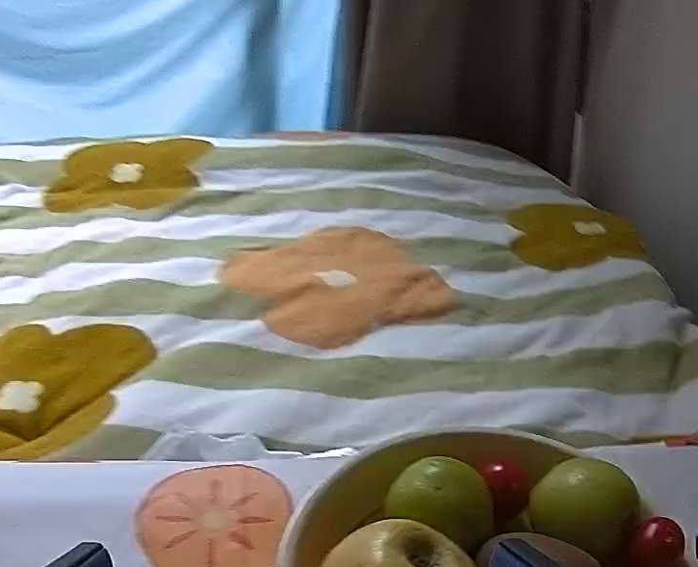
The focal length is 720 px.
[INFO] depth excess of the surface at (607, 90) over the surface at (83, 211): 11.8 inches
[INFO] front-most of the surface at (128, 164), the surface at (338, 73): the surface at (128, 164)
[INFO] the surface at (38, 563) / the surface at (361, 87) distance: 52.3 inches
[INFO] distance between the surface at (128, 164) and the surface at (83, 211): 6.0 inches
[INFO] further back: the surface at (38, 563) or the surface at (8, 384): the surface at (8, 384)
